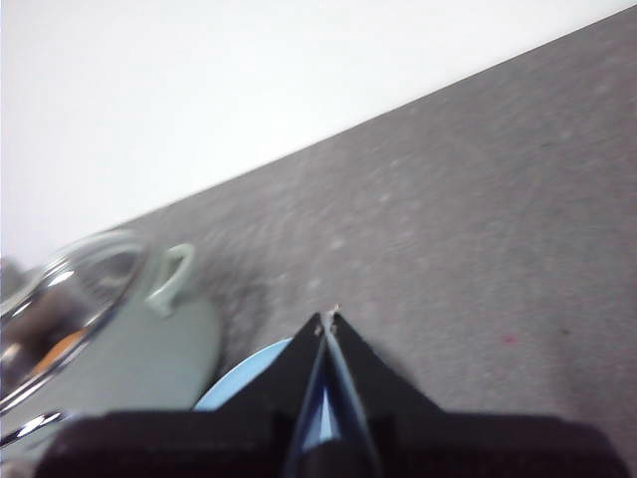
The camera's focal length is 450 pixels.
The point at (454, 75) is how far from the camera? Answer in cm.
Maybe 72.1cm.
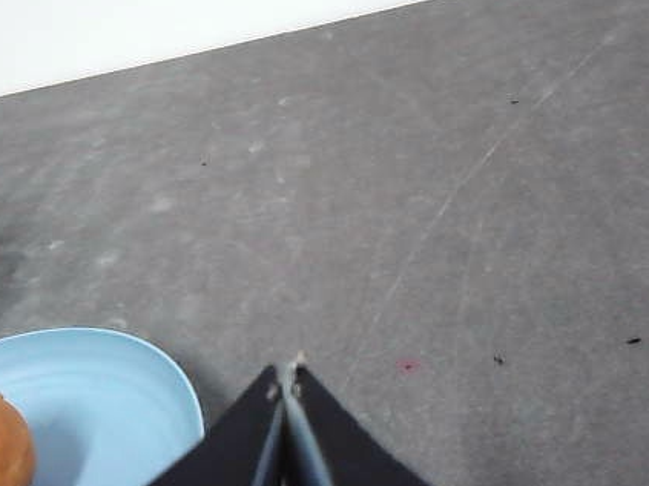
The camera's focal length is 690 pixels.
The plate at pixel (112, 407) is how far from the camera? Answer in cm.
Maybe 30.4cm.
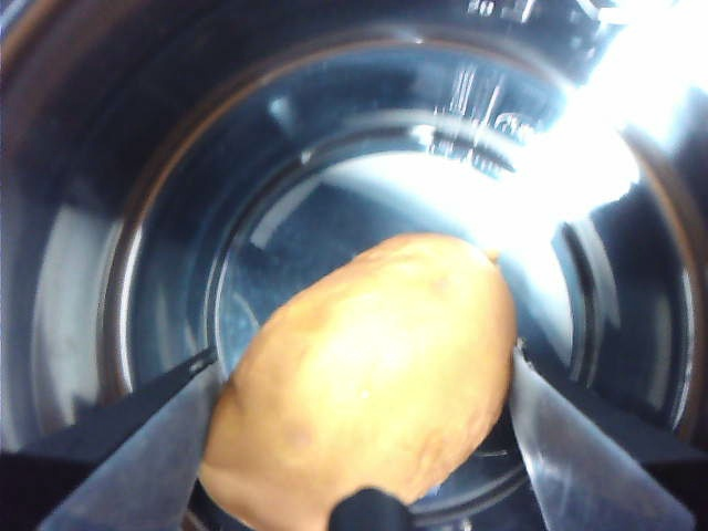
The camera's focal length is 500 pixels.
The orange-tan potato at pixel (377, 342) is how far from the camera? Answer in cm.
Maybe 10.5cm.
